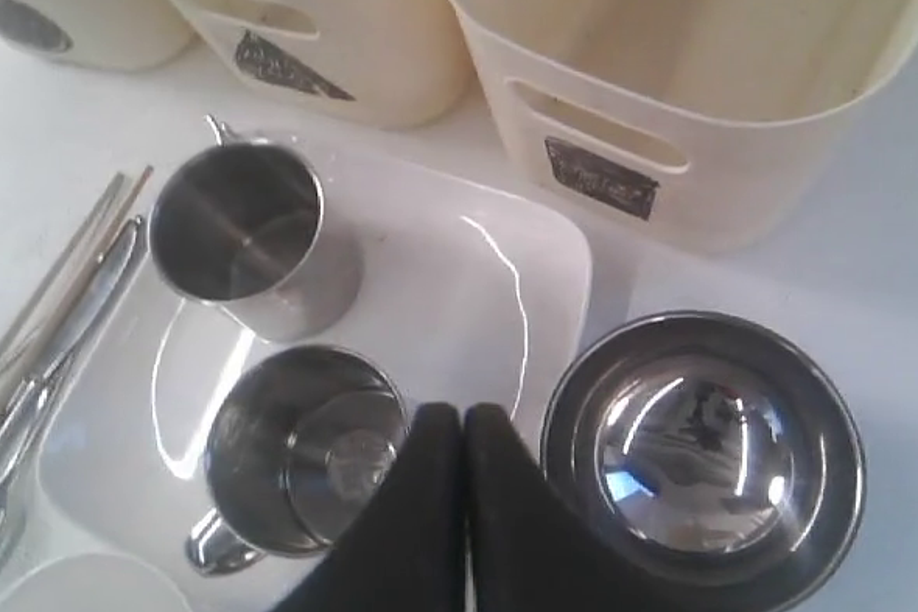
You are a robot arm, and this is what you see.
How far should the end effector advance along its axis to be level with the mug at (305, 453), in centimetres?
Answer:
21.9 cm.
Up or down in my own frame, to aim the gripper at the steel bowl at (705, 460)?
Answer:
You'd move down.
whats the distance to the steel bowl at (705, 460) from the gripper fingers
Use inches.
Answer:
9.3 in in a straight line.
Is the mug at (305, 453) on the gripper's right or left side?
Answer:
Pretty sure it's left.
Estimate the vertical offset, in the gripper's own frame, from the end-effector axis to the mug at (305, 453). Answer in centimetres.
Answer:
Shift 12.8 cm down.
